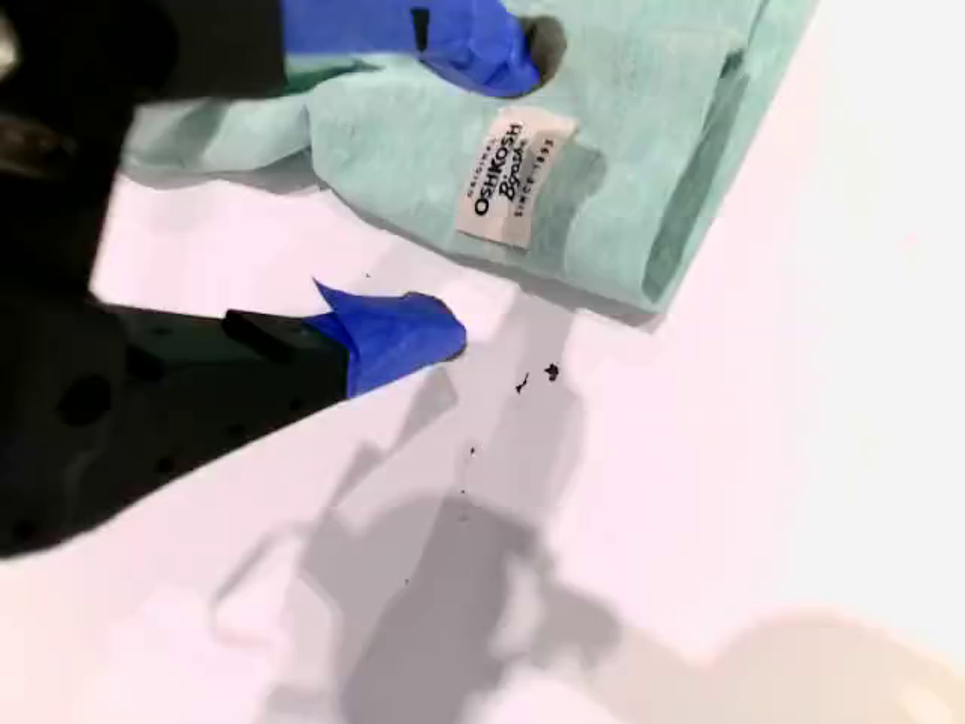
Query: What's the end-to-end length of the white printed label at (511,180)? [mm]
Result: Best guess, 23 millimetres.
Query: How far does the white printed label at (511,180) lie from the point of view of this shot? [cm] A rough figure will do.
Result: Its depth is about 10 centimetres.
